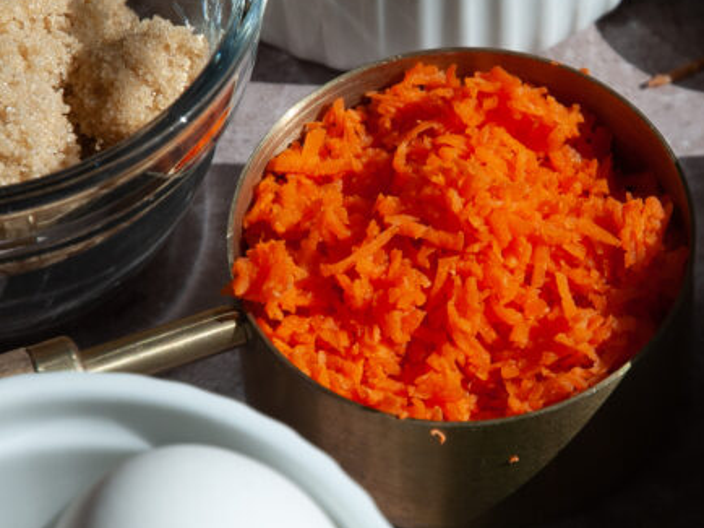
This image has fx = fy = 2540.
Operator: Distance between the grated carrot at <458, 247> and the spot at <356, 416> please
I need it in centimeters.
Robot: 3.1 centimetres
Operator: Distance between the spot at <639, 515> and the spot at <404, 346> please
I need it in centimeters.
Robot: 4.9 centimetres
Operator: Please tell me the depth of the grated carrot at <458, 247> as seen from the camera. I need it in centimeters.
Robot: 38.8 centimetres
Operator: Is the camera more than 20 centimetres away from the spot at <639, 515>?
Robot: yes
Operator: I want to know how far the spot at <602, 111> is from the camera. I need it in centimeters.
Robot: 41.3 centimetres
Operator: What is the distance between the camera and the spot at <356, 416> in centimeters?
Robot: 37.9 centimetres
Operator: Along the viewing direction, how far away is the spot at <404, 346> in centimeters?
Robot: 38.9 centimetres
